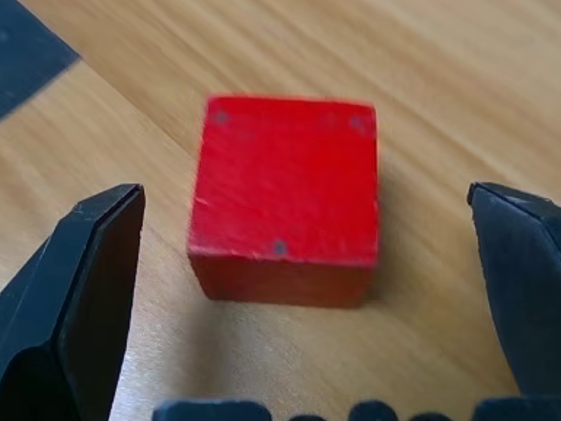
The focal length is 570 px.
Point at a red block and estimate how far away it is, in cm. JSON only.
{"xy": [287, 200], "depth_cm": 11.8}
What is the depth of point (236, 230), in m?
0.116
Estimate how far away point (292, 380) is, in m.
0.140
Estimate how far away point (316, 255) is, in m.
0.113
